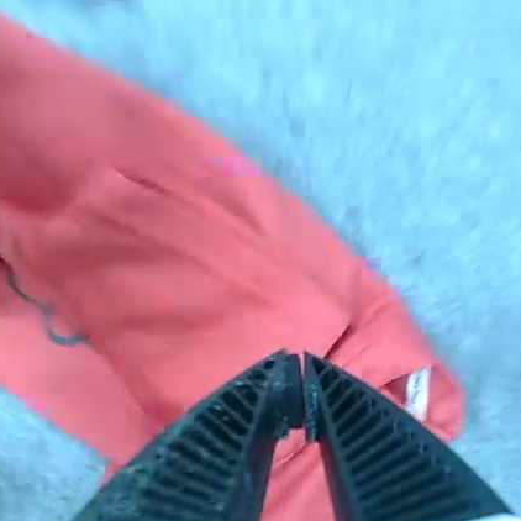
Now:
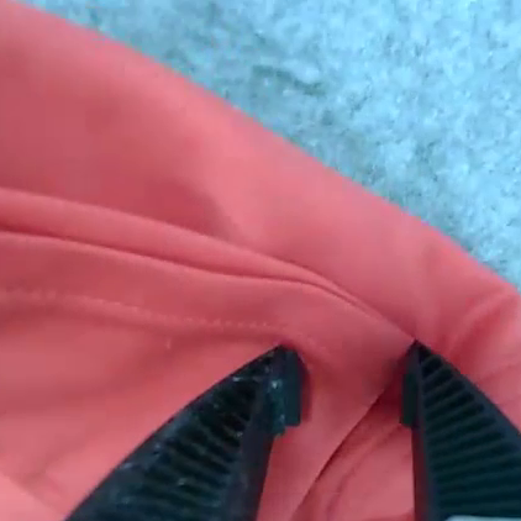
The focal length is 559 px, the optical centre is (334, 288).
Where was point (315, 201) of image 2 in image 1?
[308, 215]
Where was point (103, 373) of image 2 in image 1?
[170, 297]
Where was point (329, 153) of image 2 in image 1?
[318, 195]
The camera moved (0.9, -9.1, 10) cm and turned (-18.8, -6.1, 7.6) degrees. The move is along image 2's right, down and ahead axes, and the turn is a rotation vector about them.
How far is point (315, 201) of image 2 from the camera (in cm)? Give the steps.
In image 1: (308, 215)
Lens distortion: small
Corrected for the turn = (308, 215) rotated by (18.8, 6.1, -7.6) degrees = (345, 13)
Parallax in y = 13 - 201 = -188 px
Pixels from centre = 13 - 288 = -275 px
Depth = (focal length * move down - pixels from centre * move ahead) / parallax = (559 * (-9.1) - (-275) * 10) / (-188) = (-5086.9 - (-2750)) / (-188) = -2336.9 / (-188) = 12.4 cm
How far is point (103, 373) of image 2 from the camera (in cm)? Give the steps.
In image 1: (170, 297)
Lens distortion: small
Corrected for the turn = (170, 297) rotated by (18.8, 6.1, -7.6) degrees = (218, 129)
Parallax in y = 129 - 373 = -244 px
Pixels from centre = 129 - 288 = -159 px
Depth = (focal length * move down - pixels from centre * move ahead) / parallax = (559 * (-9.1) - (-159) * 10) / (-244) = (-5086.9 - (-1590)) / (-244) = -3496.9 / (-244) = 14.3 cm
